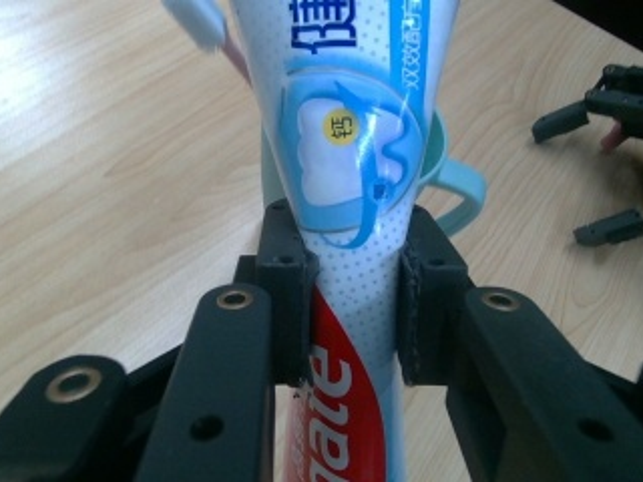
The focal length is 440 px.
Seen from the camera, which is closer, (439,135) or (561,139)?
(439,135)

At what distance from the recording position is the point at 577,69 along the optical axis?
16.59 inches

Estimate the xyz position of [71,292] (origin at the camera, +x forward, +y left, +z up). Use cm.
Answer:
(24.1, 14.0, -2.9)

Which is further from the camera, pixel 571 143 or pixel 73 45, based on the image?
pixel 571 143

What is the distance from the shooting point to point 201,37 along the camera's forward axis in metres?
0.150

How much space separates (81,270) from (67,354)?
0.160 ft

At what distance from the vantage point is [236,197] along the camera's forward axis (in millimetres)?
288

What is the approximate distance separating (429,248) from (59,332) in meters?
0.222

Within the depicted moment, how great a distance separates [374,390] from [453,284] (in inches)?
1.07

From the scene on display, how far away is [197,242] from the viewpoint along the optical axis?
268mm

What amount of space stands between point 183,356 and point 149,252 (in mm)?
214

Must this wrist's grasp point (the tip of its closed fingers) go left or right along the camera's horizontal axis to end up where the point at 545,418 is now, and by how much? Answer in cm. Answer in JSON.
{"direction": "right", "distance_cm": 1.9}

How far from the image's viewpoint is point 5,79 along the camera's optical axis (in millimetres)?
305

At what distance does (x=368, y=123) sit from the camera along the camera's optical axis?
7.7 centimetres

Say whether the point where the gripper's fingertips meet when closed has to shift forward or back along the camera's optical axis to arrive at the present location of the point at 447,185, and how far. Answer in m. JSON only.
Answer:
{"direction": "forward", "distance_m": 0.095}

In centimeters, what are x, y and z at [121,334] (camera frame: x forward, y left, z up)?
(23.5, 10.9, -5.1)

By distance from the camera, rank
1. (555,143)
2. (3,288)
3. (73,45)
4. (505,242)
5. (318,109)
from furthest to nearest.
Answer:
(555,143) → (73,45) → (505,242) → (3,288) → (318,109)

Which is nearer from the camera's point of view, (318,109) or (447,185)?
(318,109)

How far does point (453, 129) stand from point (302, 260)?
0.308 m

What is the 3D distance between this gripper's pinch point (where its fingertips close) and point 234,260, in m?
0.167

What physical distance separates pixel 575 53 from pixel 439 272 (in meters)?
0.466

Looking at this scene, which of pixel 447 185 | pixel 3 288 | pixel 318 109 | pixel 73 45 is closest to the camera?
pixel 318 109

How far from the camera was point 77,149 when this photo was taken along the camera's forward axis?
0.287 metres

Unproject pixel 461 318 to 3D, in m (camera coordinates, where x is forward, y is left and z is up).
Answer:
(0.078, -0.025, -0.014)

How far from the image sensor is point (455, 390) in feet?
0.267

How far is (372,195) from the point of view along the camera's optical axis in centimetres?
8.1

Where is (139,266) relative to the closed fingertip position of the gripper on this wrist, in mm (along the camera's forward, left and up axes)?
(143, 115, -13)
